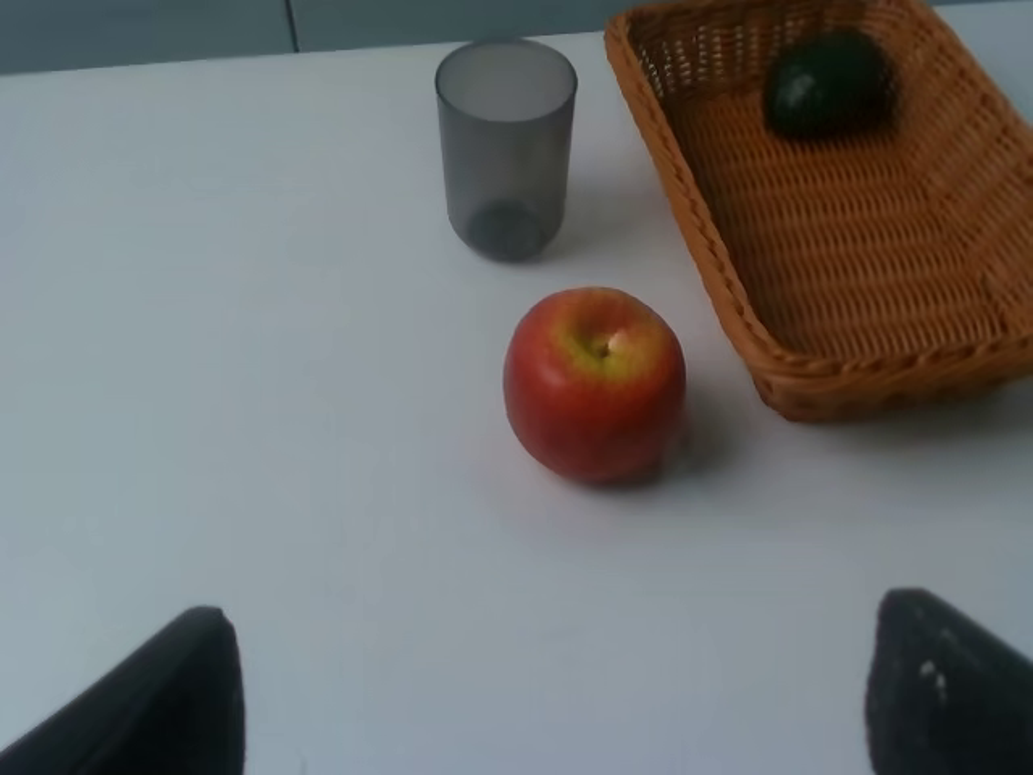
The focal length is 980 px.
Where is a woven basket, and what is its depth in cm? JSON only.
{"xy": [841, 377], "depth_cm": 39.1}
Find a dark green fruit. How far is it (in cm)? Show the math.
Location: (828, 81)
Endpoints: (818, 33), (836, 137)
Span in the image = √((836 − 818)² + (137 − 33)²) = 106 px
True span ≈ 5.9 cm
Distance = focal length × true span / span in the image = 980 × 5.9 / 106 = 54.5 cm
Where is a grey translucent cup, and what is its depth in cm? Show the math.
Location: (506, 150)
Endpoints: (506, 39), (506, 262)
Span in the image = 262 − 39 = 223 px
True span ≈ 10.9 cm
Distance = focal length × true span / span in the image = 980 × 10.9 / 223 = 47.9 cm
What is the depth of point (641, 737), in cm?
36.6
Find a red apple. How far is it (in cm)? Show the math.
Location: (594, 386)
Endpoints: (594, 288), (594, 485)
Span in the image = 485 − 288 = 197 px
True span ≈ 8.4 cm
Distance = focal length × true span / span in the image = 980 × 8.4 / 197 = 41.8 cm
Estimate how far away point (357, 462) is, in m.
0.44
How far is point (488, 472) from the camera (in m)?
0.43
